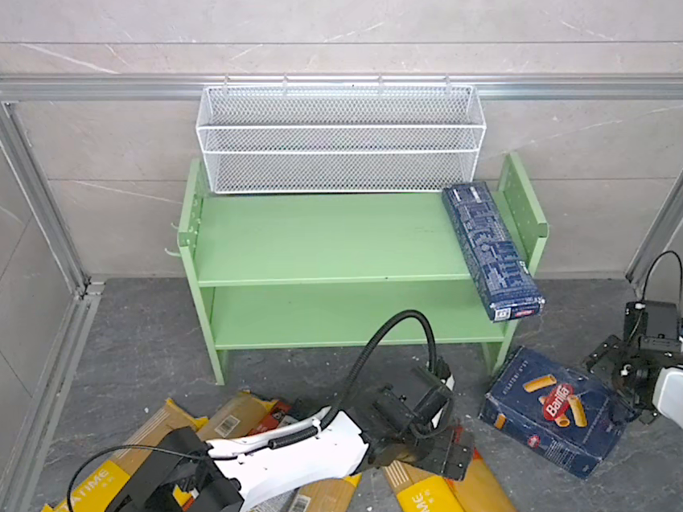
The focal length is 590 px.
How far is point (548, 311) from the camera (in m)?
1.174
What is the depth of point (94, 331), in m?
1.151
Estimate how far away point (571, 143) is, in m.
1.031
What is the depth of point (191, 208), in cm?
82.0
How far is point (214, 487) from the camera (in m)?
0.482
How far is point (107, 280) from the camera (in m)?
1.234
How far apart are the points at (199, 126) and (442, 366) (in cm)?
49.7
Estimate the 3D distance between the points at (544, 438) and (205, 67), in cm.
79.2
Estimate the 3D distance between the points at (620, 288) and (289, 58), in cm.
83.8
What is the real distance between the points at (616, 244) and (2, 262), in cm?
117.4
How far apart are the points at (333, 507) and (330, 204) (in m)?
0.477
